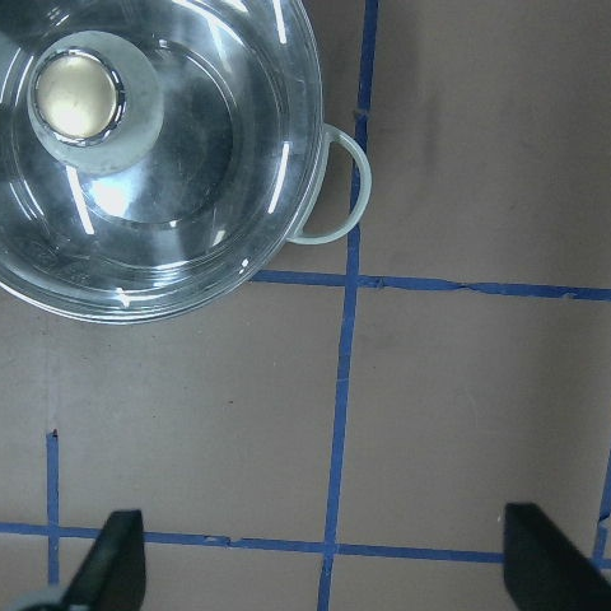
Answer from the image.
| move to the lid in tool frame (centimetres; count right and up and forward as positive) | (-9.2, +11.9, +14.3) |
